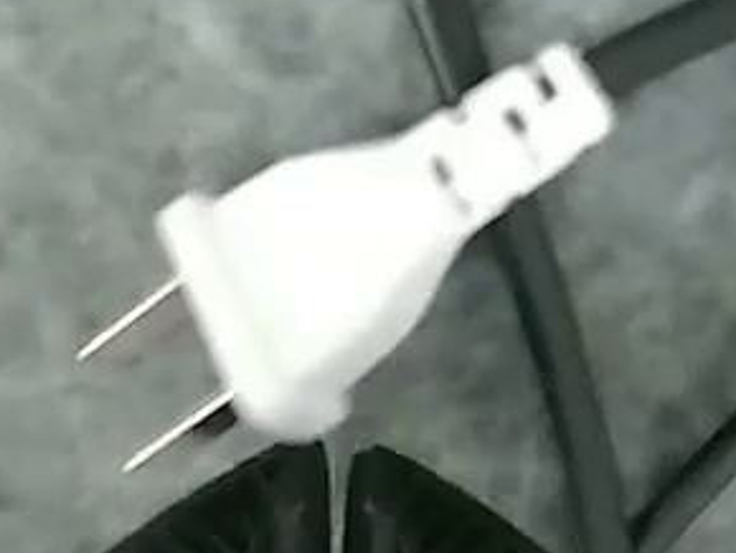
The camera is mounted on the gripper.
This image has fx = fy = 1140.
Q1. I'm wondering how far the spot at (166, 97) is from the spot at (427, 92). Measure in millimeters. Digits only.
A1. 26

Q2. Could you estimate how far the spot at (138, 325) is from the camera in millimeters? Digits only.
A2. 125

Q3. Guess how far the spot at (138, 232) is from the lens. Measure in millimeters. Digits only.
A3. 121

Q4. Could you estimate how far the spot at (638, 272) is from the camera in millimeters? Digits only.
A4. 120

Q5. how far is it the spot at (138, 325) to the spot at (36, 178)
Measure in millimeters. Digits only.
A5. 19

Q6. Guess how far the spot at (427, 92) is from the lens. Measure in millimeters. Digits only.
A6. 114

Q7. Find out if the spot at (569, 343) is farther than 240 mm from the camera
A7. No.

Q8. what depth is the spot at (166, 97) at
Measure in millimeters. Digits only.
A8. 115

